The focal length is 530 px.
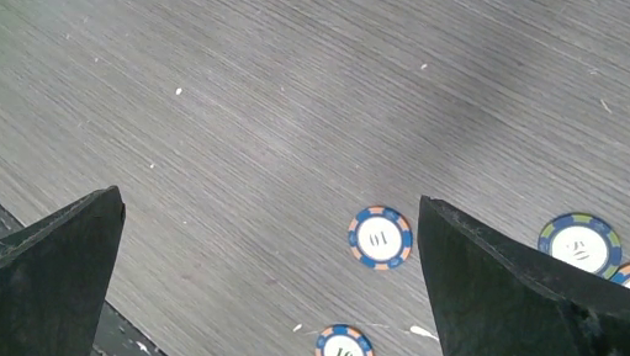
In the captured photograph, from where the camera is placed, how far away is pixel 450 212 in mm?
131

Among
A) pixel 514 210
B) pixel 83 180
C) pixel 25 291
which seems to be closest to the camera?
pixel 25 291

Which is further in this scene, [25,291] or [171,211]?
[171,211]

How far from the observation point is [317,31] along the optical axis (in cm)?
33.4

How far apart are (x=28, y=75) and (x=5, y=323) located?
1.341 ft

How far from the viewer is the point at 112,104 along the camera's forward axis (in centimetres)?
40.2

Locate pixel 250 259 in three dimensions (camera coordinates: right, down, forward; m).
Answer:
(-0.046, 0.057, 0.381)

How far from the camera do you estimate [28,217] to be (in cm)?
45.7

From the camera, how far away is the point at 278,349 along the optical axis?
1.265 feet

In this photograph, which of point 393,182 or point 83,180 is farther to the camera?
point 83,180

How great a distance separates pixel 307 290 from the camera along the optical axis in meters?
0.368

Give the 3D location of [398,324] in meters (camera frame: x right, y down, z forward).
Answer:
(0.053, 0.093, 0.349)

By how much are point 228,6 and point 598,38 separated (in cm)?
22.2

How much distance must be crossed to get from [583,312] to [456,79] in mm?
250

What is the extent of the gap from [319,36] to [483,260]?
0.252 metres

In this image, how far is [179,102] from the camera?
38.0 cm

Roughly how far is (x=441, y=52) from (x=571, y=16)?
0.222 feet

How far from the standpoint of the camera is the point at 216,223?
0.386m

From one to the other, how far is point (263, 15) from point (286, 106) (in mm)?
62

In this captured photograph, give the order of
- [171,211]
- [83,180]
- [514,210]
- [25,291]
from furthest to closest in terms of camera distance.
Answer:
[83,180] → [171,211] → [514,210] → [25,291]

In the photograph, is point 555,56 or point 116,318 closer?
point 555,56

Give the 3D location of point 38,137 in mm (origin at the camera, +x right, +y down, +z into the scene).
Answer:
(-236, -34, 437)

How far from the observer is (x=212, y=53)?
14.30 inches
